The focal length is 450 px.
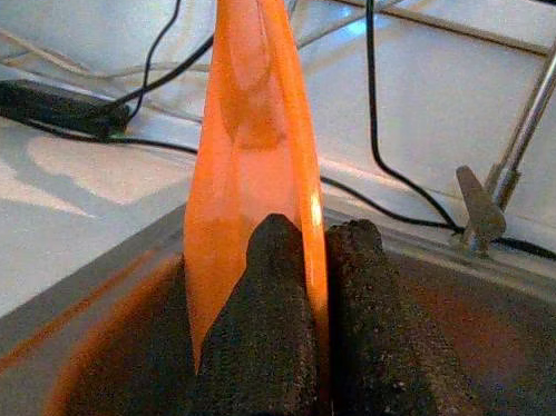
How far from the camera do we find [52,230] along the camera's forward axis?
0.888 feet

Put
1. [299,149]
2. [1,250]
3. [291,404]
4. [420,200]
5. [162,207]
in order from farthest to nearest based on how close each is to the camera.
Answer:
[420,200] > [162,207] > [1,250] > [299,149] > [291,404]

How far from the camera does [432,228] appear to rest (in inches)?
18.43

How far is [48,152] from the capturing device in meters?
0.401

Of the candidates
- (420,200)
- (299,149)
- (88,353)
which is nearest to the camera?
(299,149)

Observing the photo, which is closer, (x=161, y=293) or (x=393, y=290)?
(x=393, y=290)

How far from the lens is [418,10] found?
414 mm

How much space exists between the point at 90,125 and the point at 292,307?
46.2 cm

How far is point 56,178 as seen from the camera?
1.151ft

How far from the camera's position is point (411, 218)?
469mm

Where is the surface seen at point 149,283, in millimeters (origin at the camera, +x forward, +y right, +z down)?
(246, -71, 42)

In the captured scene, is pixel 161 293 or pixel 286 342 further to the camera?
pixel 161 293

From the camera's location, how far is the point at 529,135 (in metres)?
0.402

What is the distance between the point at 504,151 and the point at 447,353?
17.43 inches

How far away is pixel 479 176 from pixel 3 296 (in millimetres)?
430

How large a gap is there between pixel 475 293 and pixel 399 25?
268mm

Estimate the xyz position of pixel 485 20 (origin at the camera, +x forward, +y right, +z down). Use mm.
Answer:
(405, 192, -174)

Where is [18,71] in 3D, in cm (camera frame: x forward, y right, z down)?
(52.0, -30.4, -16.0)

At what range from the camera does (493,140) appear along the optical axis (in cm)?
44.6

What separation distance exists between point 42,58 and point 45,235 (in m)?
0.340

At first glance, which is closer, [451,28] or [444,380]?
[444,380]

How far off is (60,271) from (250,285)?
19.4cm

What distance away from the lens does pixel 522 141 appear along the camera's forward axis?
405 mm
